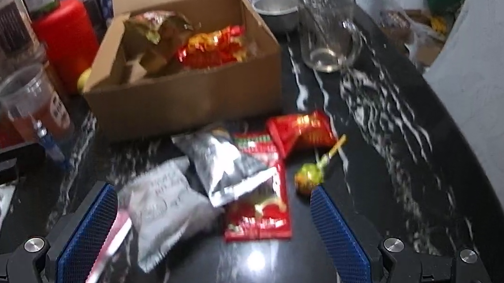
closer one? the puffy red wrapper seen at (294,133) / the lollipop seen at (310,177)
the lollipop
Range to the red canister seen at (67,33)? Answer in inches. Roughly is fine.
16in
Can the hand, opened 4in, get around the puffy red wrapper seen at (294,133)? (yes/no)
yes
